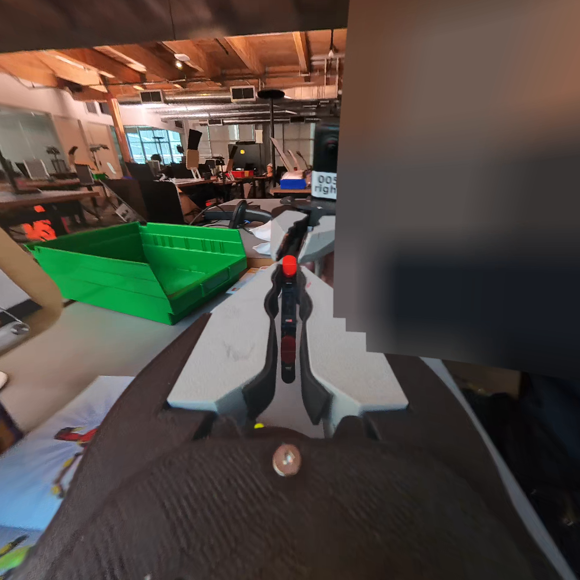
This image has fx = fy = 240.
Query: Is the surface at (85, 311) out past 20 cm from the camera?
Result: yes
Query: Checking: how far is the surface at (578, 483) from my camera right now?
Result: 20.8 cm
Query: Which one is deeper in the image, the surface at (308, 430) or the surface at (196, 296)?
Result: the surface at (196, 296)
